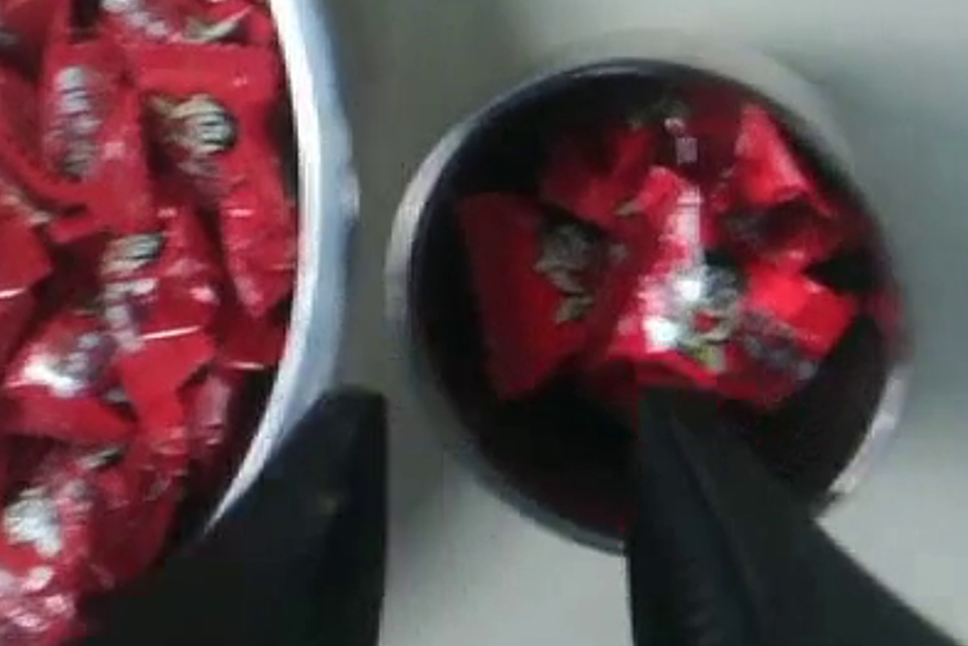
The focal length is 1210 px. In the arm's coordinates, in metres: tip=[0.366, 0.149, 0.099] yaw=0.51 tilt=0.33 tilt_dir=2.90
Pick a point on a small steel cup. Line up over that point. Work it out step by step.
Small steel cup: at (437, 191)
Spot straight below the gripper: (596, 327)
Gap right in the image ≈ -0.020 m
Gap up in the image ≈ 0.020 m
Image right, in the arm's axes = (cos(yaw), sin(yaw)) = (cos(0.51), sin(0.51)) = (0.873, 0.488)
Image up, in the arm's axes = (-sin(yaw), cos(yaw)) = (-0.488, 0.873)
Move = gap right × image right + gap up × image up = -0.020 × (0.873, 0.488) + 0.020 × (-0.488, 0.873) = (-0.027, 0.008) m
New position = tip + move = (0.366, 0.149) + (-0.027, 0.008) = (0.339, 0.157) m
Length of the move = √((-0.027)² + 0.008²) = 0.028 m
Lined up before moving (within 0.02 m)? 0.028 ≥ 0.02, so no
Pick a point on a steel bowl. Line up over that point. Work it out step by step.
Steel bowl: at (306, 139)
Spot straight below the gripper: (596, 327)
Gap right in the image ≈ -0.055 m
Gap up in the image ≈ 0.021 m
Image right, in the arm's axes = (cos(yaw), sin(yaw)) = (cos(0.51), sin(0.51)) = (0.873, 0.488)
Image up, in the arm's axes = (-sin(yaw), cos(yaw)) = (-0.488, 0.873)
Move = gap right × image right + gap up × image up = -0.055 × (0.873, 0.488) + 0.021 × (-0.488, 0.873) = (-0.058, -0.009) m
New position = tip + move = (0.366, 0.149) + (-0.058, -0.009) = (0.308, 0.140) m
Length of the move = √((-0.058)² + (-0.009)²) = 0.059 m
Lined up before moving (within 0.02 m)? 0.059 ≥ 0.02, so no
